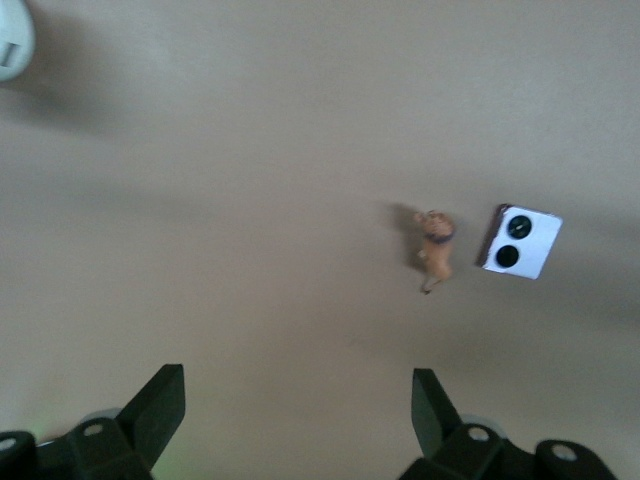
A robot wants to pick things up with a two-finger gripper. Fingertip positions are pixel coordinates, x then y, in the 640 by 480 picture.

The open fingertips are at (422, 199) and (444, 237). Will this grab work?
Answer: No

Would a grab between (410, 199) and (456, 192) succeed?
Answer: No

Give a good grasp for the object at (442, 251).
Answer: [[414, 248], [458, 242]]

